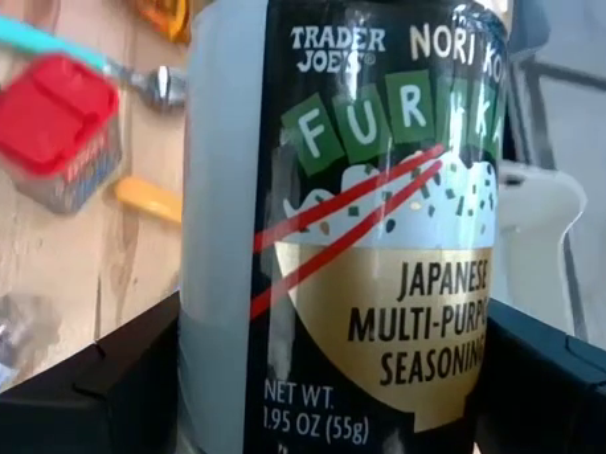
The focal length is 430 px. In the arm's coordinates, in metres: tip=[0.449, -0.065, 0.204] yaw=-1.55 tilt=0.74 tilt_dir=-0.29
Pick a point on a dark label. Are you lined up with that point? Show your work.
Dark label: pixel (347, 252)
Spot straight below the gripper: (327, 309)
Gap right in the image ≈ -0.016 m (measured parallel to the ground, though from here the point appears right of the landing spot)
Gap up in the image ≈ -0.001 m
Image right, in the arm's axes = (cos(yaw), sin(yaw)) = (cos(-1.55), sin(-1.55)) = (0.021, -1.000)
Image up, in the arm's axes = (-sin(yaw), cos(yaw)) = (1.000, 0.021)
Move = gap right × image right + gap up × image up = -0.016 × (0.021, -1.000) + (-0.001) × (1.000, 0.021) = (-0.001, 0.016) m
Goal = tip + move = (0.449, -0.065) + (-0.001, 0.016) = (0.448, -0.049) m
Length of the move = √((-0.001)² + 0.016²) = 0.016 m
Lined up (within 0.02 m)? 0.016 < 0.02, so yes
